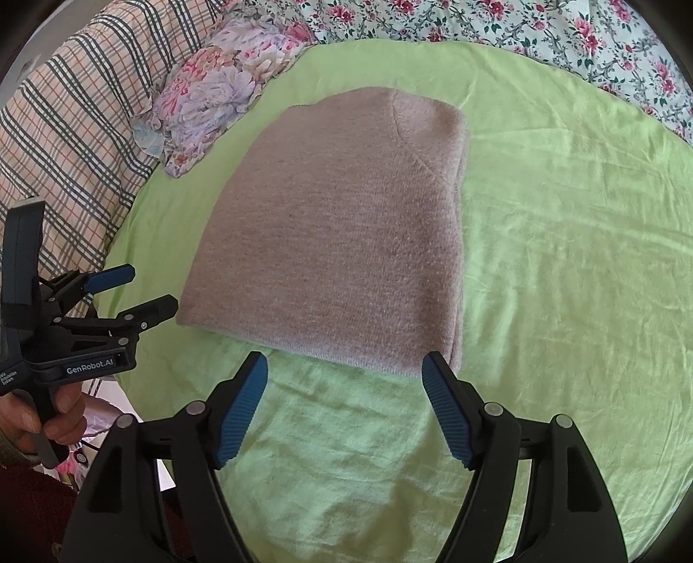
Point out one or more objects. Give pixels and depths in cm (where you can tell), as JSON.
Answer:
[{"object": "light green sheet", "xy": [563, 268], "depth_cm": 16.5}, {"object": "rose-print cover", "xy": [519, 30]}, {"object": "crumpled floral cloth", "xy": [221, 91], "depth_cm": 39.2}, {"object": "folded beige knitted sweater", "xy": [342, 242], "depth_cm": 17.8}]

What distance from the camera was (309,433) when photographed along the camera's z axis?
17.4 centimetres

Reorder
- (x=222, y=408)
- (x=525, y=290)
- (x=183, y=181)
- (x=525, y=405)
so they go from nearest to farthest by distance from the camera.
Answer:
(x=222, y=408) → (x=525, y=405) → (x=525, y=290) → (x=183, y=181)

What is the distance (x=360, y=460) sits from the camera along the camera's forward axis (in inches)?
6.23

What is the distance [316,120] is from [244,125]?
23.3 cm

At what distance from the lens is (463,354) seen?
16.8cm

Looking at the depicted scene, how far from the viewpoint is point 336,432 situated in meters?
0.170

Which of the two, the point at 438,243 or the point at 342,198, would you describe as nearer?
the point at 438,243

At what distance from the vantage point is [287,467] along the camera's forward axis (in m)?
0.166

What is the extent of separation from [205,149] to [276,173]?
1.046ft

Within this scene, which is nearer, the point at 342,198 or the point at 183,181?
the point at 342,198

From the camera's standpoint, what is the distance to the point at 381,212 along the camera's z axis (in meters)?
0.173

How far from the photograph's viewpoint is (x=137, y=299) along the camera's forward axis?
0.298 metres

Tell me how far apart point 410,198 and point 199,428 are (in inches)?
6.56

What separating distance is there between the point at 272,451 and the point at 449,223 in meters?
0.206

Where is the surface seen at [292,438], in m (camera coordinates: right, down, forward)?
(-0.039, 0.114, 0.175)

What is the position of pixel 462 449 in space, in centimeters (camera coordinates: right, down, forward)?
(3.7, 5.0, 6.5)

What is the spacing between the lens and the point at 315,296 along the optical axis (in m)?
0.178
